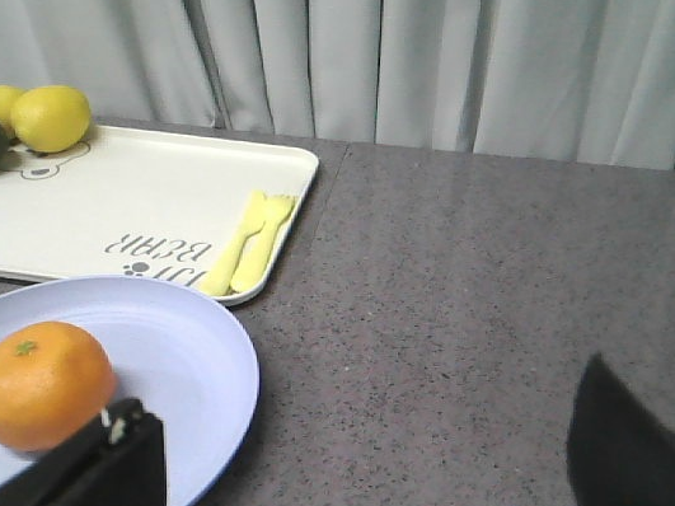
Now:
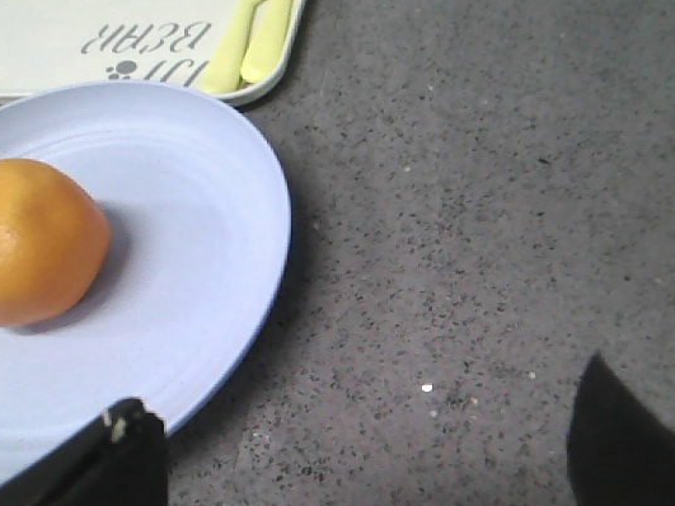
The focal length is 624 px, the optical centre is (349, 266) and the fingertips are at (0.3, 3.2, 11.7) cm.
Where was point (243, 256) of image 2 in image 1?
[214, 417]
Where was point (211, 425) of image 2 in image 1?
out of view
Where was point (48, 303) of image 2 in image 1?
[63, 432]
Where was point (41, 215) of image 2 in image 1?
[76, 364]
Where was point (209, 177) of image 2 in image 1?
[195, 354]
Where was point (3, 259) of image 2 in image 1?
[41, 393]
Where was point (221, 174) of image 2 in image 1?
[206, 353]
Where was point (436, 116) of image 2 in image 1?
[372, 333]
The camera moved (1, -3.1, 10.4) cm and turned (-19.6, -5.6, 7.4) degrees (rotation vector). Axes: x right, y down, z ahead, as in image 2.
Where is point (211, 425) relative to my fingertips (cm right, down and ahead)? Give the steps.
Same point in image 1: out of view, so can't triangulate
Depth by eye ≈ 25.7 cm
Right of the camera = (x - centre x) · depth / focal length = (211 - 349) · 25.7 / 624 = -5.7 cm
Down from the camera = (y - centre y) · depth / focal length = (425 - 266) · 25.7 / 624 = 6.5 cm
From the fingertips = (right, down, depth) - fingertips = (-5.7, 6.5, 25.7) - (0.3, 3.2, 11.7) = (-6.0, 3.3, 14.0) cm
Between the fingers? no
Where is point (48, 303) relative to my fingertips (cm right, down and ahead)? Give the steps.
Same point in image 1: (63, 432)
Lens distortion: small
With the camera's turn undone = (63, 432) rotated by (19.6, 5.6, -7.4) degrees = (152, 242)
Shift in x = 152 - 48 = 104 px
Pixels from centre = 152 - 349 = -197 px
Depth = (focal length · move right - pixels from centre · move ahead) / shift = (624 · 1 - (-197) · 10.4) / 104 = (624 - (-2048.8)) / 104 = 2672.8 / 104 = 25.7 cm
Right of the camera ≈ -12.2 cm
Down from the camera ≈ 1.5 cm
From the fingertips = (right, down, depth) - fingertips = (-12.2, 1.5, 25.7) - (0.3, 3.2, 11.7) = (-12.5, -1.7, 14.0) cm
Between the fingers? no
